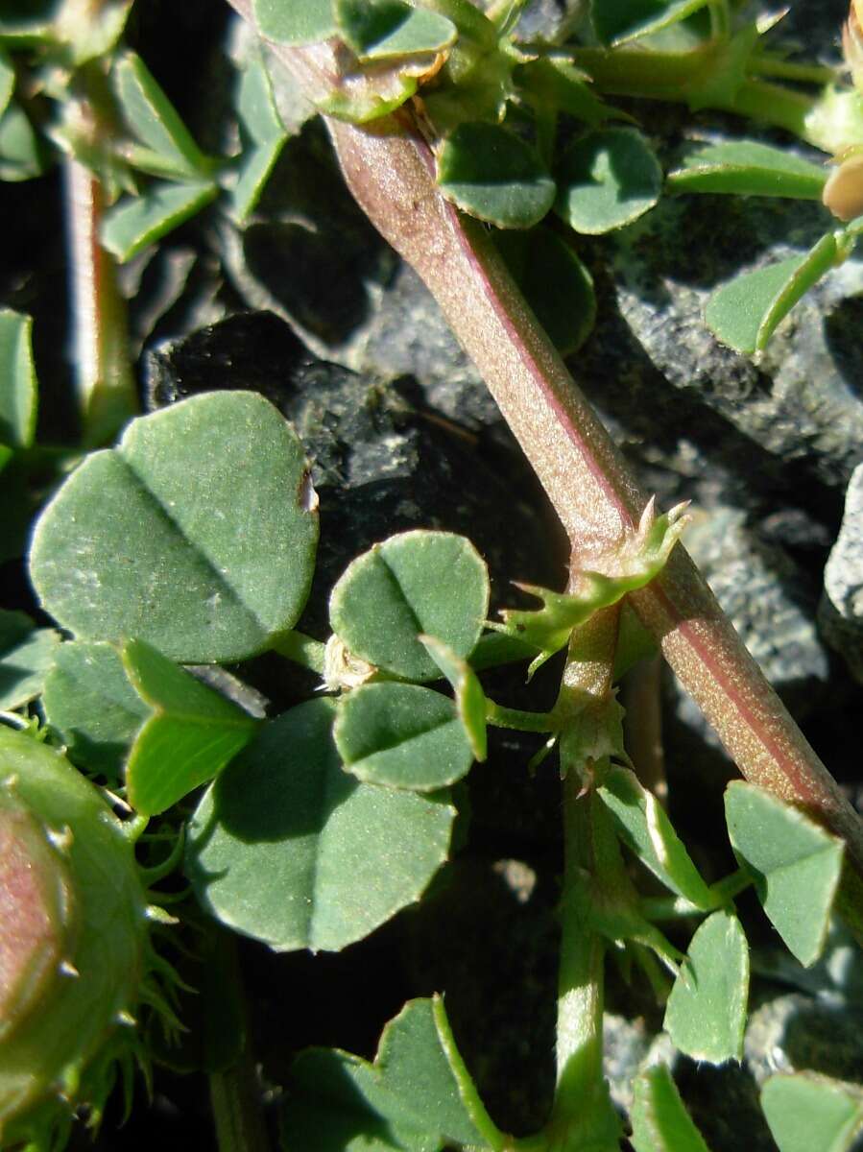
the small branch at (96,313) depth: 68 millimeters
